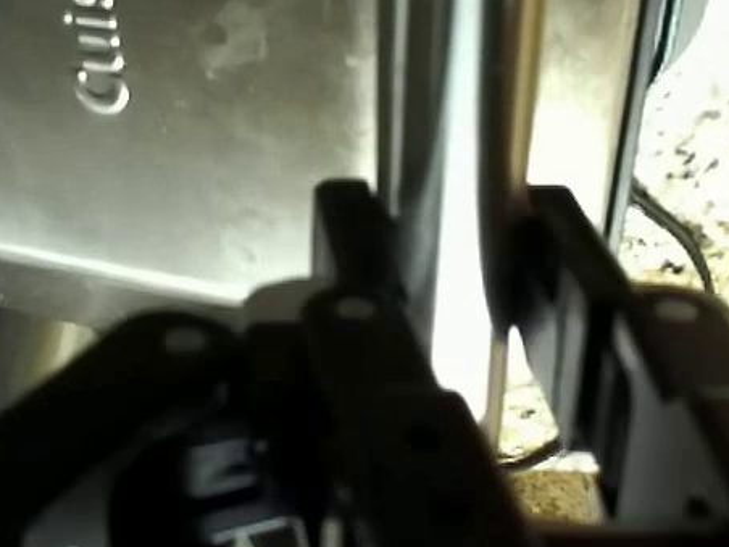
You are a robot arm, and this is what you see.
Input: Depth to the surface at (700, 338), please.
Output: Roughly 128 millimetres.
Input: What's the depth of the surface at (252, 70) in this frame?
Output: I'd estimate 216 millimetres.
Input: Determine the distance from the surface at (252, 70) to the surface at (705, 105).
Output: Around 360 millimetres.
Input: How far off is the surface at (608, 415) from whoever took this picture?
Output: The camera is 137 millimetres from the surface at (608, 415).
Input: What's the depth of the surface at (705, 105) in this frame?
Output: The depth is 532 millimetres.
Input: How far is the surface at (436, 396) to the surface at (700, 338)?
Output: I get 36 millimetres.
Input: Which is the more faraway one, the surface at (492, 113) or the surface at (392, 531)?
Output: That would be the surface at (492, 113).
